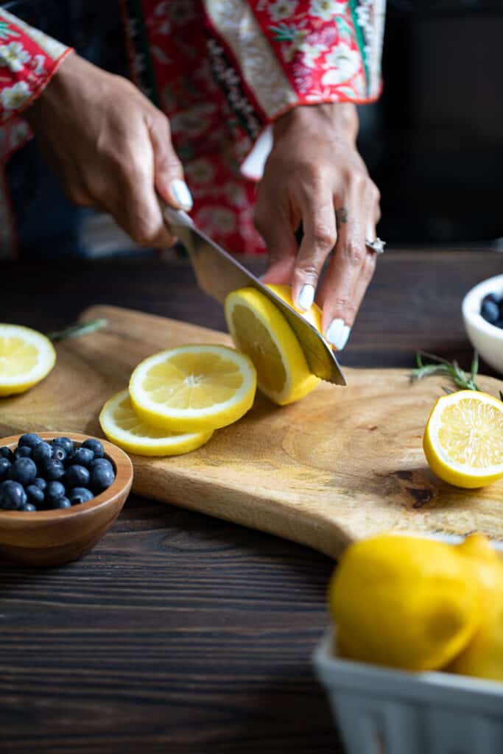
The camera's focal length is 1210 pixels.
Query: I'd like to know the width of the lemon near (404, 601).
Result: Approx. 0.065 m
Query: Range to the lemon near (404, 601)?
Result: Approx. 0.595 m
